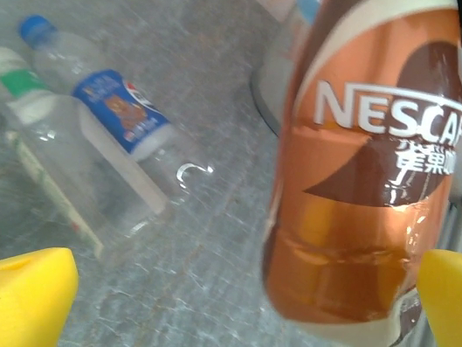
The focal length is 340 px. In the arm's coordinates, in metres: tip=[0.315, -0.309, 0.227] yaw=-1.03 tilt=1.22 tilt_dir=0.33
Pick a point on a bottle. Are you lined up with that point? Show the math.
Bottle: at (368, 146)
Where the gripper would land if lowered straight down: below the picture
Error right in the picture ≈ 0.020 m
Error up in the picture ≈ 0.025 m
Picture right, in the arm's axes = (cos(yaw), sin(yaw)) = (cos(-1.03), sin(-1.03)) = (0.515, -0.857)
Picture up, in the arm's axes = (-sin(yaw), cos(yaw)) = (0.857, 0.515)
Move = error right × picture right + error up × picture up = 0.020 × (0.515, -0.857) + 0.025 × (0.857, 0.515) = (0.032, -0.004) m
New position = tip + move = (0.315, -0.309) + (0.032, -0.004) = (0.347, -0.313) m
Length of the move = √(0.032² + (-0.004)²) = 0.032 m
Lined up (within 0.02 m)? 0.032 ≥ 0.02, so no
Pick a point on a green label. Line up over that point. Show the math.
Green label: at (19, 89)
Where the gripper would land if lowered straight down: below the picture
Error right in the picture ≈ -0.118 m
Error up in the picture ≈ 0.171 m
Picture right, in the arm's axes = (cos(yaw), sin(yaw)) = (cos(-1.03), sin(-1.03)) = (0.515, -0.857)
Picture up, in the arm's axes = (-sin(yaw), cos(yaw)) = (0.857, 0.515)
Move = error right × picture right + error up × picture up = -0.118 × (0.515, -0.857) + 0.171 × (0.857, 0.515) = (0.086, 0.189) m
New position = tip + move = (0.315, -0.309) + (0.086, 0.189) = (0.401, -0.120) m
Length of the move = √(0.086² + 0.189²) = 0.208 m
Lined up already (within 0.02 m)? 0.208 ≥ 0.02, so no
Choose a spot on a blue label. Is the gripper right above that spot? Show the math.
Blue label: at (115, 107)
Where the gripper would land if lowered straight down: below the picture
Error right in the picture ≈ -0.045 m
Error up in the picture ≈ 0.179 m
Picture right, in the arm's axes = (cos(yaw), sin(yaw)) = (cos(-1.03), sin(-1.03)) = (0.515, -0.857)
Picture up, in the arm's axes = (-sin(yaw), cos(yaw)) = (0.857, 0.515)
Move = error right × picture right + error up × picture up = -0.045 × (0.515, -0.857) + 0.179 × (0.857, 0.515) = (0.130, 0.131) m
New position = tip + move = (0.315, -0.309) + (0.130, 0.131) = (0.445, -0.178) m
Length of the move = √(0.130² + 0.131²) = 0.185 m
Lined up (within 0.02 m)? 0.185 ≥ 0.02, so no
